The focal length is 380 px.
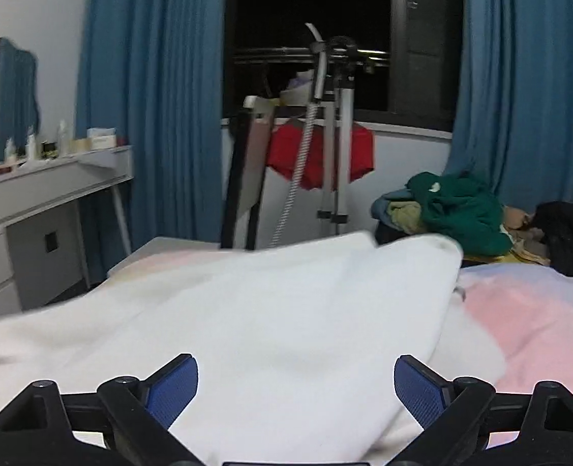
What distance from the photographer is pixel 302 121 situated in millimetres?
1365

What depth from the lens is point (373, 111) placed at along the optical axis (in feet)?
5.57

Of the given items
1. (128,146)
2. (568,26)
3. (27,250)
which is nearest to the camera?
(568,26)

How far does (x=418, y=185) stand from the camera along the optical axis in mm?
1400

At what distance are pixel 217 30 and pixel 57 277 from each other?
1513 mm

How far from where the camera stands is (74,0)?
1.58 meters

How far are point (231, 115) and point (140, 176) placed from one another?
0.57 meters

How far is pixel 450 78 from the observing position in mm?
1601

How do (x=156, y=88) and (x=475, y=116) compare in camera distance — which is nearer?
(x=475, y=116)

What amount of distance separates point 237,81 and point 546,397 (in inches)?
82.84

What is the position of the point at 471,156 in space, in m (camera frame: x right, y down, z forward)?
(0.781, -0.341, 1.469)

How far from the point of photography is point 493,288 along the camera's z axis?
0.54 meters

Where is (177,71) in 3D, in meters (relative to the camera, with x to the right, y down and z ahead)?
(-0.538, -0.806, 1.712)

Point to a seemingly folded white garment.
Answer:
[273, 317]

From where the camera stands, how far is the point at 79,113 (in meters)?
1.83

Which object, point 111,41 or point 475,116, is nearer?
point 475,116

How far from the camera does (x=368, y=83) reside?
1.74m

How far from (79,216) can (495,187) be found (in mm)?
2137
